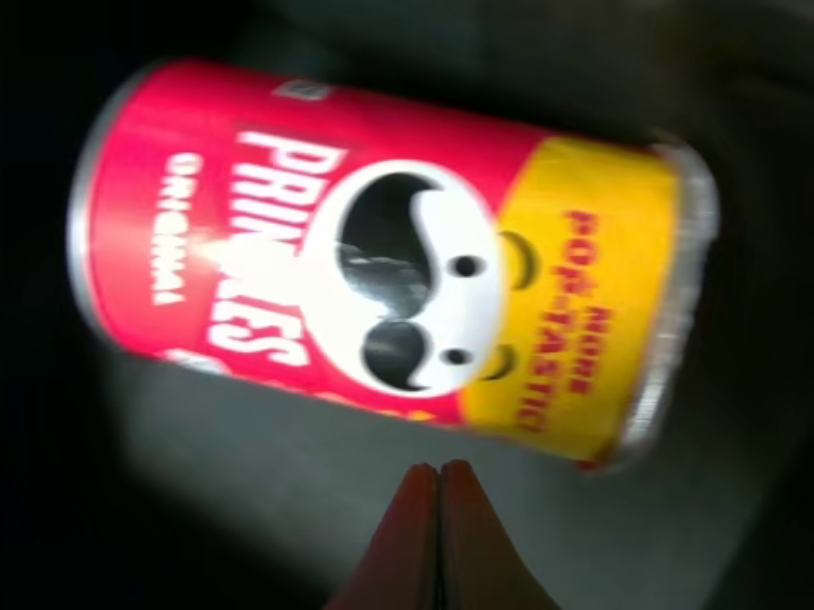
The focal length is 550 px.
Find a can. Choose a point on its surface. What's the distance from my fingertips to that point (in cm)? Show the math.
Where the fingertips would meet: at (429, 504), depth ~ 9.5 cm
Can: at (414, 261), depth ~ 8.8 cm
Forward = object depth - fingertip depth = 8.8 - 9.5 = -0.7 cm
Right of the fingertips ~ -0.2 cm
Down from the fingertips ~ -4.1 cm
Distance = sqrt(forward**2 + right**2 + down**2) = sqrt((-0.7)**2 + (-0.2)**2 + (-4.1)**2) = 4.2 cm
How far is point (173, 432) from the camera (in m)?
0.16
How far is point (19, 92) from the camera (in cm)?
10.3
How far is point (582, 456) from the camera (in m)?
0.10
